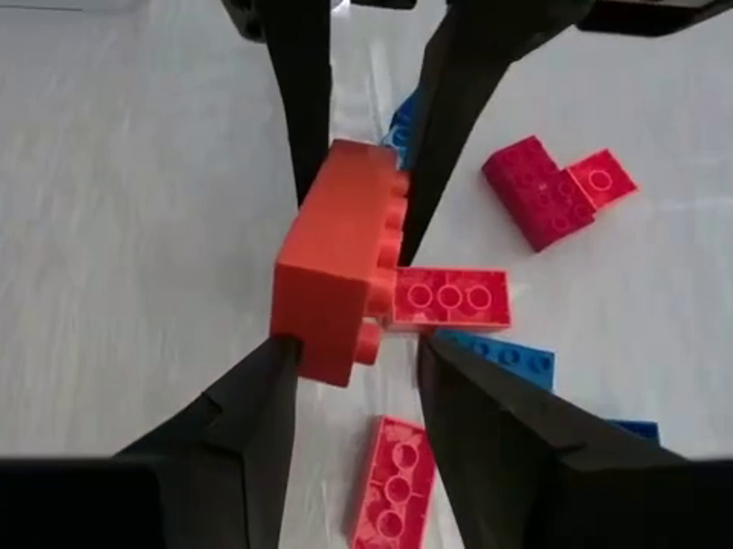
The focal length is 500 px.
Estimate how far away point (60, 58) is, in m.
0.328
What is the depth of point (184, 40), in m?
0.336
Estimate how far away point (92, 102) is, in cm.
31.8
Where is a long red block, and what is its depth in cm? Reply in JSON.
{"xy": [396, 502], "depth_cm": 23.5}
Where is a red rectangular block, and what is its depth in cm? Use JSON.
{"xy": [449, 298], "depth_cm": 26.4}
